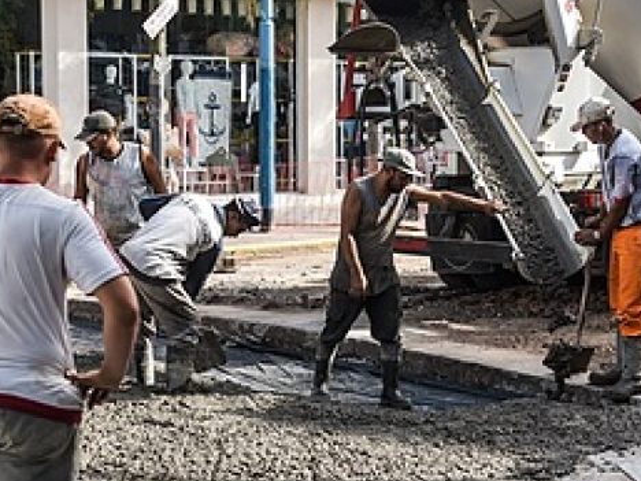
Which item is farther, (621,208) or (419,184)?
(419,184)

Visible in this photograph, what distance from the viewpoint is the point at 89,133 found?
8940 mm

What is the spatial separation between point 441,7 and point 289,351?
2.79 m

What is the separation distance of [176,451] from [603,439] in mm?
2135

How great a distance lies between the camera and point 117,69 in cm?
2098

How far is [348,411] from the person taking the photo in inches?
317

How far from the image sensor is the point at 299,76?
22456 mm

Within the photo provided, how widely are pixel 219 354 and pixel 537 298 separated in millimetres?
4120

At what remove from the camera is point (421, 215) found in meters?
12.0

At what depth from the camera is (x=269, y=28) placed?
18.9 metres

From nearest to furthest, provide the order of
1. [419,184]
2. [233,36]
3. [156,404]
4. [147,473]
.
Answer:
[147,473], [156,404], [419,184], [233,36]

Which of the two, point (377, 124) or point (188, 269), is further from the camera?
point (377, 124)

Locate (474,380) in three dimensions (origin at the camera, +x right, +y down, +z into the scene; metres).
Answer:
(0.98, 0.89, 9.26)

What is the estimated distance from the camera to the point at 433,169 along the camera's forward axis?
37.6 ft

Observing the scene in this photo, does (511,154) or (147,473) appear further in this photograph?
(511,154)

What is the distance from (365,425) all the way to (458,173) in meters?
3.93

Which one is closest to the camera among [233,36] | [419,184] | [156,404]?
[156,404]

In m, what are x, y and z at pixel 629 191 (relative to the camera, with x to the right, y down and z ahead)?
(1.77, -0.28, 8.30)

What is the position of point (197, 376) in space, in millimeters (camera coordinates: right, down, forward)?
(-767, 850, 9116)

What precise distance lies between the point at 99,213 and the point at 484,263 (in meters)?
3.58

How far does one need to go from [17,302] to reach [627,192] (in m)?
5.05

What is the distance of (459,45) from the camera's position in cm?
1066

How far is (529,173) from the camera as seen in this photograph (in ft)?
33.9
